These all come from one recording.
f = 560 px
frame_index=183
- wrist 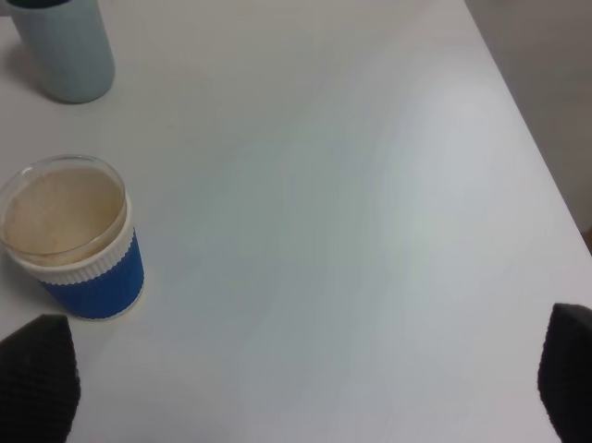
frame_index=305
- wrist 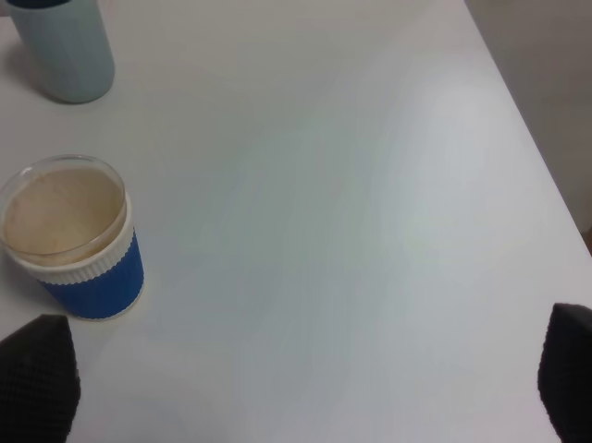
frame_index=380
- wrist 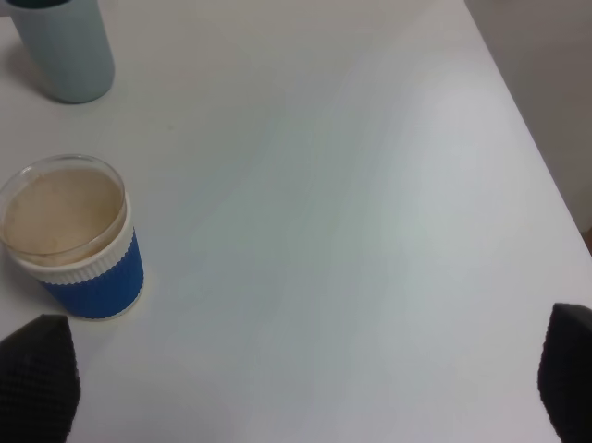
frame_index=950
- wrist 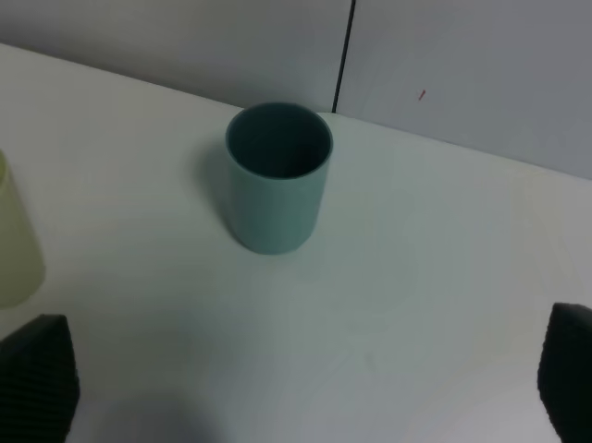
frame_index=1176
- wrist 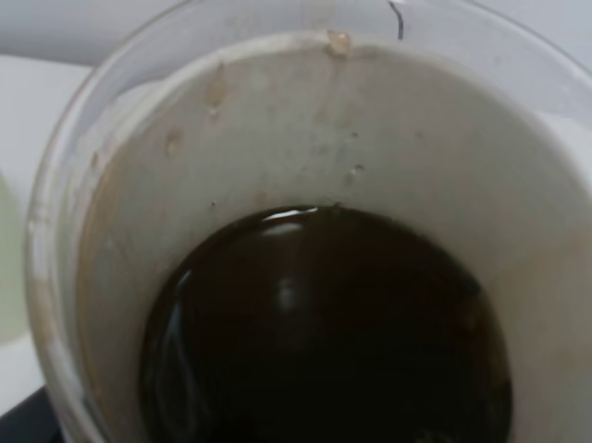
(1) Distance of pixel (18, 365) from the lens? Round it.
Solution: Around 29 centimeters
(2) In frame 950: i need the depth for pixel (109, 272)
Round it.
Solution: Around 41 centimeters
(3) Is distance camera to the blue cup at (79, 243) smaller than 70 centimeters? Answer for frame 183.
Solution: Yes
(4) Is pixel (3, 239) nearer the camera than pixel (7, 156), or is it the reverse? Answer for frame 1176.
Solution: Pixel (3, 239)
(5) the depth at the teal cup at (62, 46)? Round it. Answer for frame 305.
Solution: Around 45 centimeters
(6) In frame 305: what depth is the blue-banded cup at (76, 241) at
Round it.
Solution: Around 32 centimeters
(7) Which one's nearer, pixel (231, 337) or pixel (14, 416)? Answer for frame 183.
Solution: Pixel (14, 416)
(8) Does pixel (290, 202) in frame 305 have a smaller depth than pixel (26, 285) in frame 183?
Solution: No
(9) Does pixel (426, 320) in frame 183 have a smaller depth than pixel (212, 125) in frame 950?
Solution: Yes
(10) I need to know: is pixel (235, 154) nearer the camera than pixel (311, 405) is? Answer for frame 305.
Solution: No
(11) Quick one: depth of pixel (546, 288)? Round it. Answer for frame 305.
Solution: Around 41 centimeters
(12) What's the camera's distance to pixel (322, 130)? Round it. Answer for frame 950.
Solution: Around 39 centimeters
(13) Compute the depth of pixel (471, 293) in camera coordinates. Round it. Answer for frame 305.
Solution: Around 41 centimeters
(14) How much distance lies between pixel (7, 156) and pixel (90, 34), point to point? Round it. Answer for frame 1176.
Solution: Around 17 centimeters
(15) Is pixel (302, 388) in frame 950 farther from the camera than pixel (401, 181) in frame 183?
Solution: No
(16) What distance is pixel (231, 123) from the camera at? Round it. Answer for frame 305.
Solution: Around 50 centimeters
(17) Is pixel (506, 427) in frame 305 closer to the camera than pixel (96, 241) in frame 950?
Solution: Yes
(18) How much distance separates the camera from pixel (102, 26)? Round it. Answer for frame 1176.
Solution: Around 51 centimeters
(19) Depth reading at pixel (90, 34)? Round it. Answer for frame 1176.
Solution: Around 52 centimeters
